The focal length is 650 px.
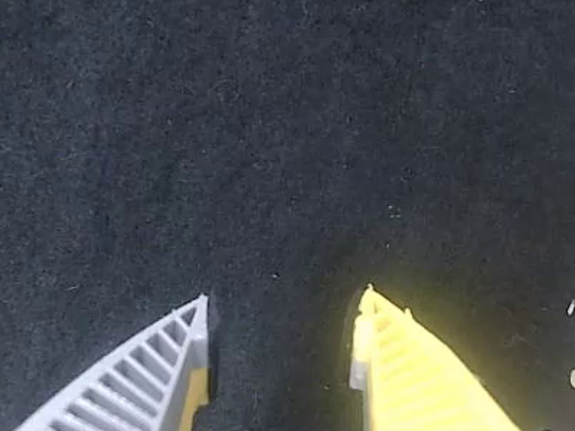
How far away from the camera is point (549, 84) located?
174mm

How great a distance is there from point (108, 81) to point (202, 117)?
0.027 metres

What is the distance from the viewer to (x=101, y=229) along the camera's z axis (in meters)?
0.168

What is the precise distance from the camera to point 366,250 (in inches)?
6.62

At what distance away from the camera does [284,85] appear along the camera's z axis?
0.569 ft

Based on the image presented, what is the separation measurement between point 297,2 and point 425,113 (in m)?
0.045

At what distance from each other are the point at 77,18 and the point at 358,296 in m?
0.105

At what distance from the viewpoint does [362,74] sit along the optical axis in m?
0.174

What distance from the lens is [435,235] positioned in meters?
0.169

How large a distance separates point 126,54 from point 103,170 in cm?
3.2

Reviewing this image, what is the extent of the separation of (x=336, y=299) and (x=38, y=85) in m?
0.096

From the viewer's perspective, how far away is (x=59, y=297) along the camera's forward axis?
0.544ft

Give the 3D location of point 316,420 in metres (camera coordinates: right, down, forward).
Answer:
(0.007, 0.051, 0.163)

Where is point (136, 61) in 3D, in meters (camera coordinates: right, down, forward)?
(-0.040, -0.041, 0.174)

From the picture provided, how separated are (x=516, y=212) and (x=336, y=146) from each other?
4.9 cm

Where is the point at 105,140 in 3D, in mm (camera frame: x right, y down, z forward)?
(-48, -20, 171)

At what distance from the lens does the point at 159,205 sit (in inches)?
6.66

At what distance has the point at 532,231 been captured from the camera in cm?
16.9
